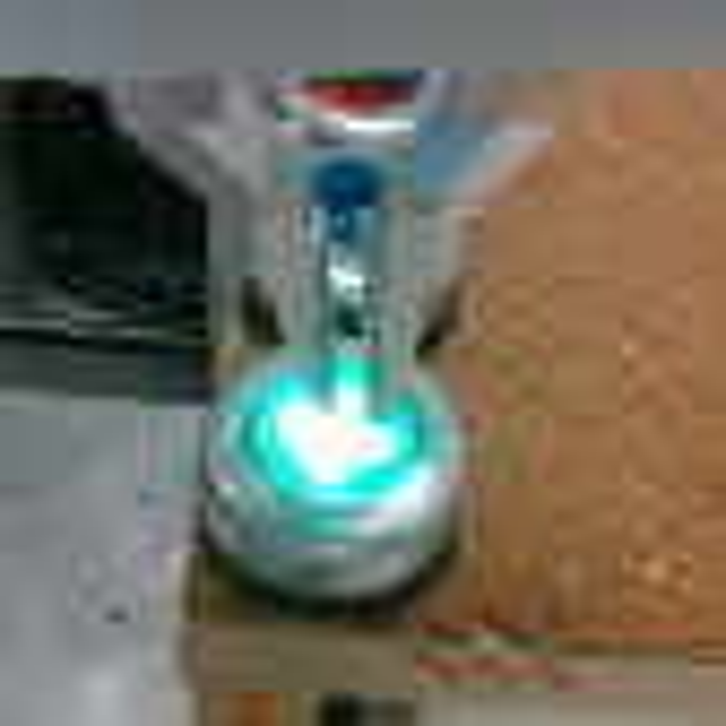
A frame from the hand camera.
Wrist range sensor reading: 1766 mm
What's the z-distance of the green button @ (341, 453) from the camera?
Answer: About 21.7cm
Identify the one closer to the camera: pixel (695, 99) or pixel (393, 583).
Answer: Pixel (393, 583)
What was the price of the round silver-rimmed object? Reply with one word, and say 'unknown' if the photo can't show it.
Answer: Unknown
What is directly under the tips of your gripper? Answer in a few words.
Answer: A round, silver-rimmed lit button
Pixel (341, 453) or pixel (142, 393), which one's closer?
Answer: Pixel (341, 453)
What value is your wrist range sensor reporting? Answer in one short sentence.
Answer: My wrist range sensor reads 1766 mm.
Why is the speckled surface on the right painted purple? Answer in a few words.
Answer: It isn't purple; it's brown.
